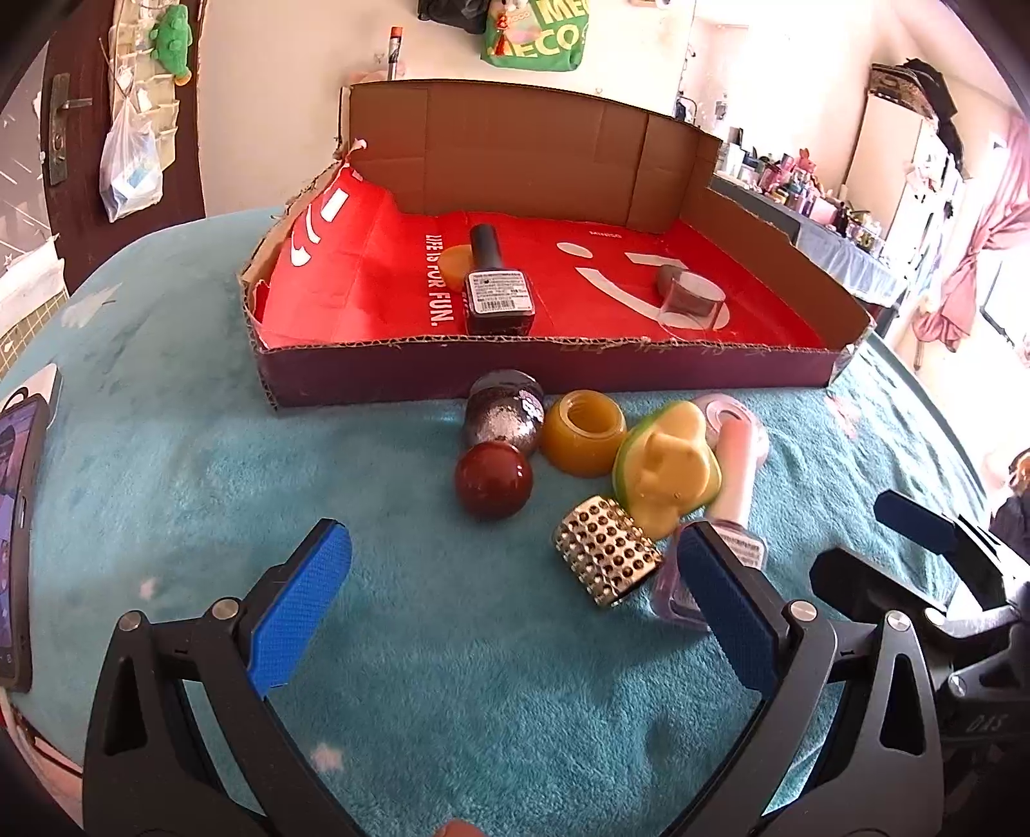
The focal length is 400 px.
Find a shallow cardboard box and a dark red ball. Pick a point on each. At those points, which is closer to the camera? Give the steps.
Shallow cardboard box: at (534, 152), depth: about 31.3 cm
Dark red ball: at (491, 475), depth: about 12.4 cm
Comparison: 12.4 < 31.3
Answer: dark red ball
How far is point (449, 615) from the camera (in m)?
0.11
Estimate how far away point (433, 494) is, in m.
0.14
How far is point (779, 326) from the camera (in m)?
0.26
